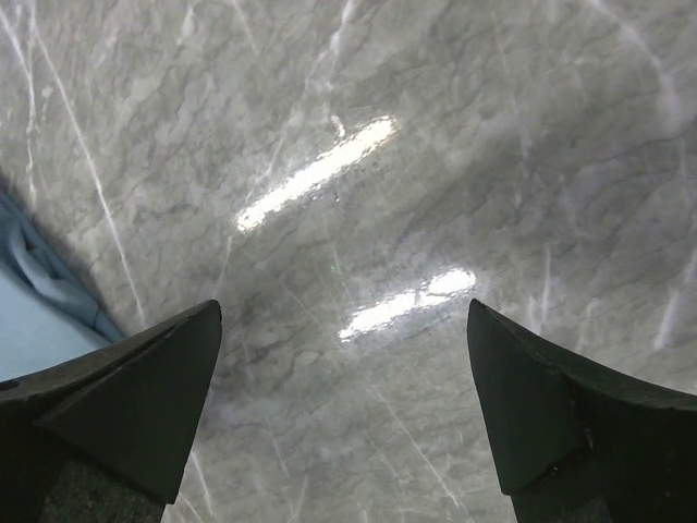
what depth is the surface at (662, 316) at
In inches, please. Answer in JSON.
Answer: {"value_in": 6.3}
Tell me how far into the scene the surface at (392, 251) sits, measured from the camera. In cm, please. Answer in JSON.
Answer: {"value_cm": 19.2}
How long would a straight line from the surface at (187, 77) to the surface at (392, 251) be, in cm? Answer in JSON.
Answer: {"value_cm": 12.6}
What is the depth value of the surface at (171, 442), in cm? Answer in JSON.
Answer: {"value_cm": 11.1}
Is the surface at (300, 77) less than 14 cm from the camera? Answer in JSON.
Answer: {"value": false}
